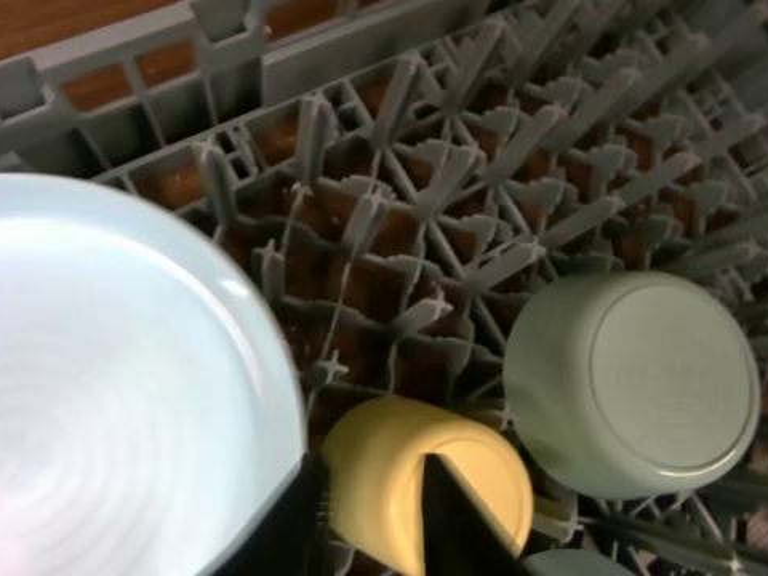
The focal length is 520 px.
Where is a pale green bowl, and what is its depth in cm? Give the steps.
Position in the image: (636, 384)
Edges: (506, 397), (758, 372)
Size in pixels = sqrt((758 - 506)^2 + (397 - 372)^2) = 253 px
Actual size: about 11.4 cm
Distance = focal length * actual size / size in pixels = 520 * 11.4 / 253 = 23.4 cm
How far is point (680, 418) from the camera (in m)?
0.22
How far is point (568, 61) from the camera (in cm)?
35.9
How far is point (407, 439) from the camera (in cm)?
18.4
